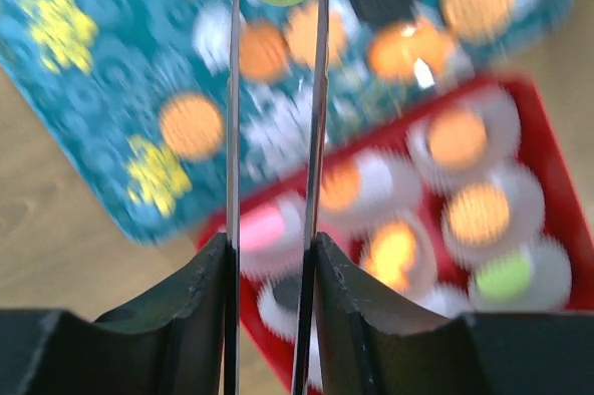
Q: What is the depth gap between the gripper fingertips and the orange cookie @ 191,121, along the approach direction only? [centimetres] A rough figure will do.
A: 15 cm.
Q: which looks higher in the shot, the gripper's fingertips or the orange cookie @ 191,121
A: The orange cookie @ 191,121.
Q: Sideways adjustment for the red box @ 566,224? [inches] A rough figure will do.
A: Right: 8 in.
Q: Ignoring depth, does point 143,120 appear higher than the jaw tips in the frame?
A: Yes.
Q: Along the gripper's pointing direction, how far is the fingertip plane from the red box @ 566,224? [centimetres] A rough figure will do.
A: 8 cm.
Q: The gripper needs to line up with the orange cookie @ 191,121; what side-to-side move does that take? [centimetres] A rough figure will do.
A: Left: 6 cm.
